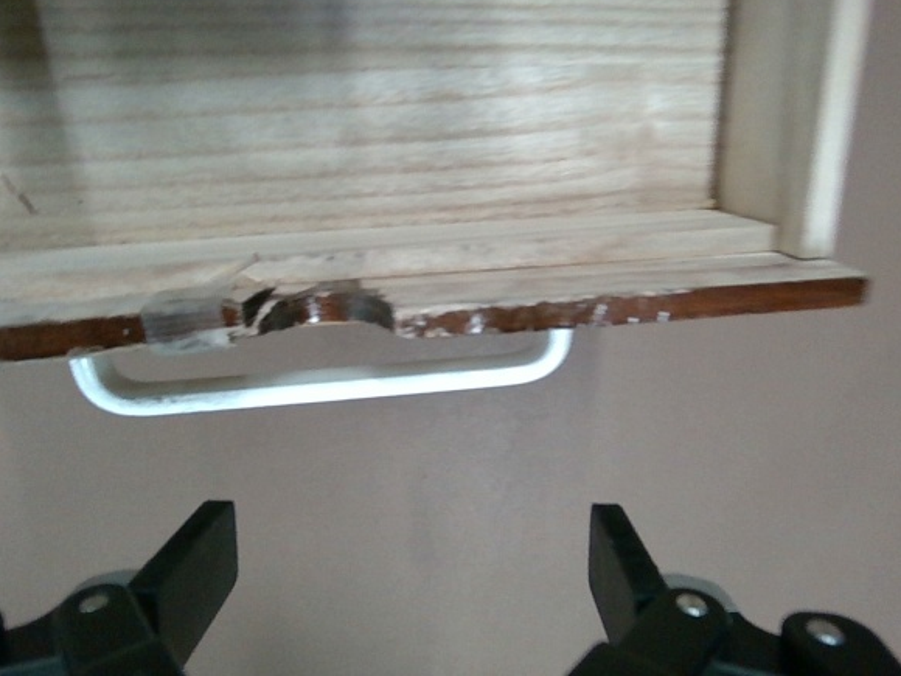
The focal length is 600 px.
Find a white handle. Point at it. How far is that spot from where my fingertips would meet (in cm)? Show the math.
Where the fingertips would meet: at (413, 537), depth ≈ 16.4 cm
White handle: at (112, 392), depth ≈ 19.4 cm
Forward = object depth - fingertip depth = 19.4 - 16.4 = 3.0 cm
Right of the fingertips ≈ -9.9 cm
Down from the fingertips ≈ -3.5 cm
Straight-line distance = √(forward² + right² + down²) = √(3.0² + (-9.9)² + (-3.5)²) = 10.9 cm
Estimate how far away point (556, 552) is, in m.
0.410
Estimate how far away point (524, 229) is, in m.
0.213
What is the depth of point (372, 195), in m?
0.219
